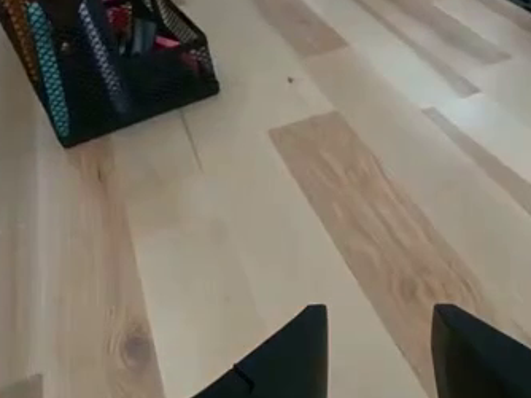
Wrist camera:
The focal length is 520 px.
Is 200 mm more than the distance from the fingertips to the organizer at (x=96, y=45)?
=> No
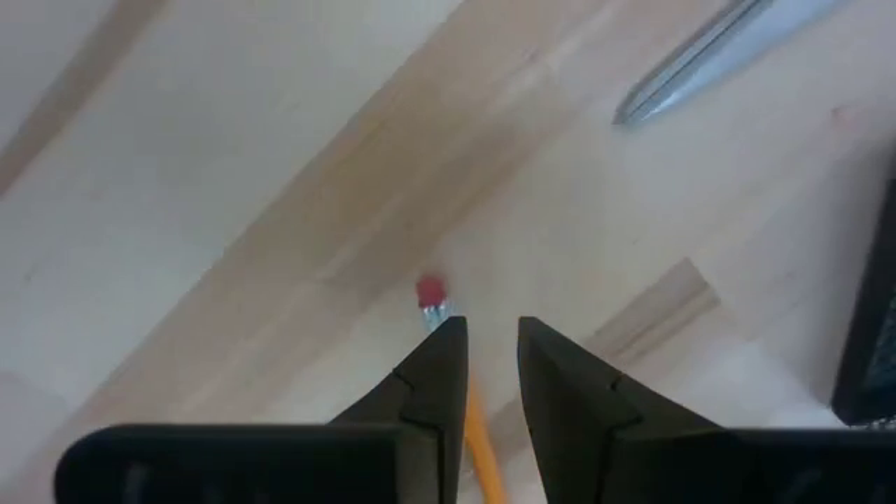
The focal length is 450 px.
Is 20 mm more than the distance from the fingertips to the pencil shaft at (x=483, y=441)?
=> No
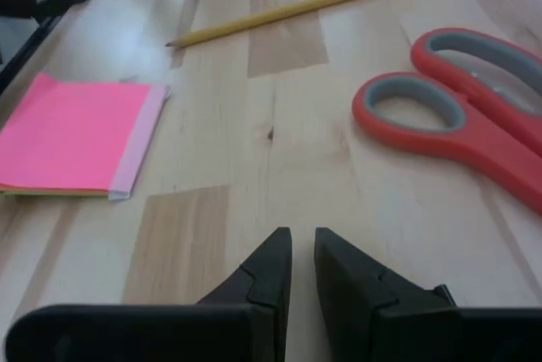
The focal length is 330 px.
Is 70 mm more than the distance from the fingertips to the scissors at (x=493, y=120)?
=> No
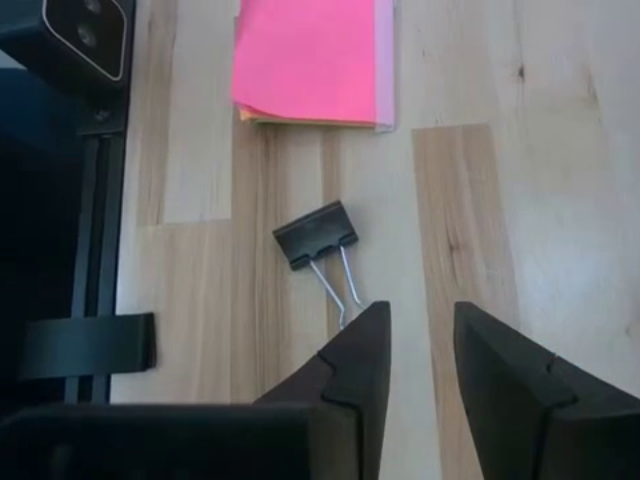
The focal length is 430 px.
Is 40 mm more than the distance from the fingertips to the binder clip at (x=314, y=236)?
=> No
